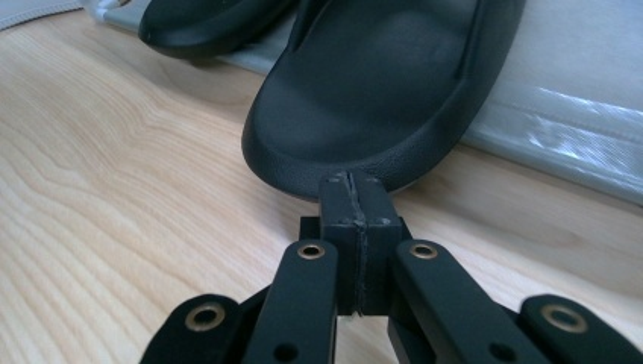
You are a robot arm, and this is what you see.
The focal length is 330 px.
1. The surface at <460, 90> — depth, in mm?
109 millimetres from the camera.
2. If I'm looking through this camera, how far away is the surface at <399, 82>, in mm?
126 millimetres from the camera.
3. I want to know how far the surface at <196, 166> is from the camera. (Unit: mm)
Around 180 millimetres.
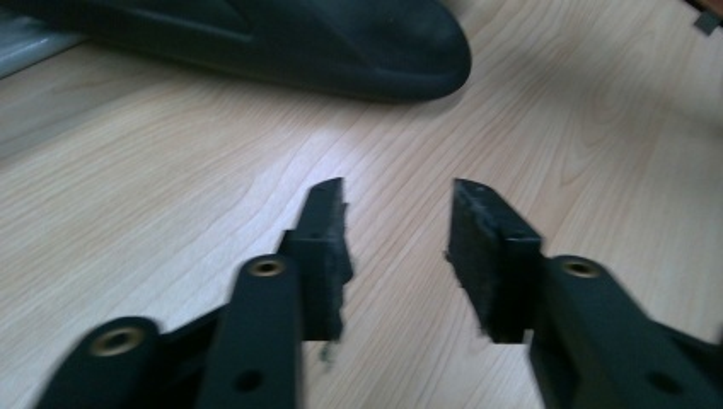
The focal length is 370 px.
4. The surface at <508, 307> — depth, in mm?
79 millimetres from the camera.
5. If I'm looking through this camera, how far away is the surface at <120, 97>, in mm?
179 millimetres from the camera.
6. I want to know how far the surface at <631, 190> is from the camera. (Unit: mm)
Around 249 millimetres.
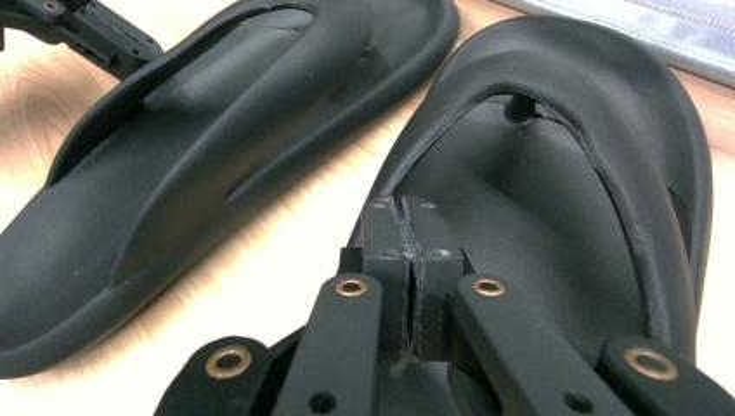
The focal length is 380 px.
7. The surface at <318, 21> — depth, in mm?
155 millimetres from the camera.
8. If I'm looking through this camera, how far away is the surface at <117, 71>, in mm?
204 millimetres from the camera.
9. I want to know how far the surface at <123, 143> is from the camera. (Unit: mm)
Around 196 millimetres.
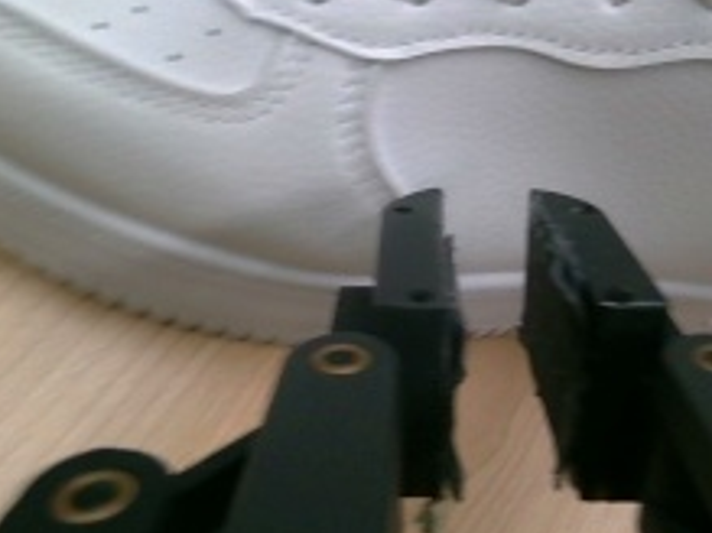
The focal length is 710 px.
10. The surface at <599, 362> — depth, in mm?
77 millimetres from the camera.
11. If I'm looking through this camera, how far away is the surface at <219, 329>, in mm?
154 millimetres from the camera.
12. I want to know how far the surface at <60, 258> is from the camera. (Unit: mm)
Around 143 millimetres.
